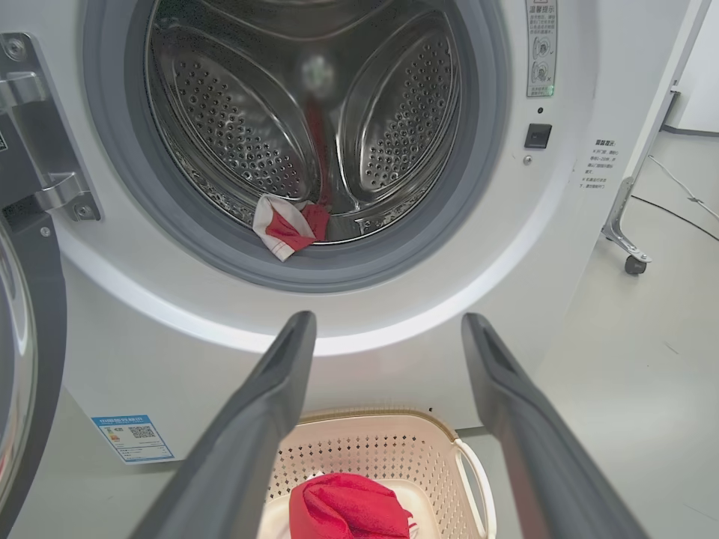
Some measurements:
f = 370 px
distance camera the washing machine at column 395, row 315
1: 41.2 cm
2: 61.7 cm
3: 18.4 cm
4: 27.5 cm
1
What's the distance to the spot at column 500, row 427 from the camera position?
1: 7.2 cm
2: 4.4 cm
1
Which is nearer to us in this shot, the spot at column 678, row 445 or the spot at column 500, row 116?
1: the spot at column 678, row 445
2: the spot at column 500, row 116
2
